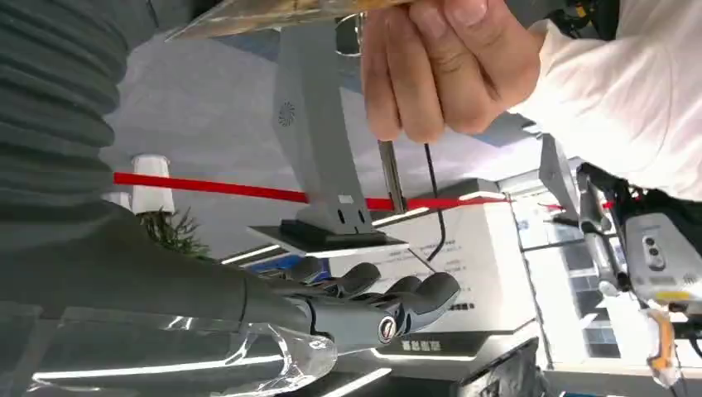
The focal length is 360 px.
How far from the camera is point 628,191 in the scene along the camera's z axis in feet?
5.02

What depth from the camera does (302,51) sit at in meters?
1.28

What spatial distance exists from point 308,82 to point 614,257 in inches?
61.29

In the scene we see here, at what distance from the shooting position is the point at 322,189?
115.3cm

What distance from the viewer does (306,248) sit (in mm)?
1016

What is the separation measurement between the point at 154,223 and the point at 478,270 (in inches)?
147.92

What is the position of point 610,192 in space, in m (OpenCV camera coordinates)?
(1.155, -0.039, 1.582)

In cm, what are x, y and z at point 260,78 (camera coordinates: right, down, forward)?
(-52.3, -70.6, 205.3)

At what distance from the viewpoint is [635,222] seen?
1453mm

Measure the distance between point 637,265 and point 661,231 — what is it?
0.556 ft

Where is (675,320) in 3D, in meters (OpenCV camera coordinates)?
(1.263, 0.468, 1.386)

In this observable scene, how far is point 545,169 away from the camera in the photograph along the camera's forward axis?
323.1 centimetres

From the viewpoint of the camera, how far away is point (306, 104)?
122.4 centimetres

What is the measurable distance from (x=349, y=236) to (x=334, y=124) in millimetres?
410

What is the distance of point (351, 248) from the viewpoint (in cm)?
108.2

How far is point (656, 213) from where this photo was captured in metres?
1.38
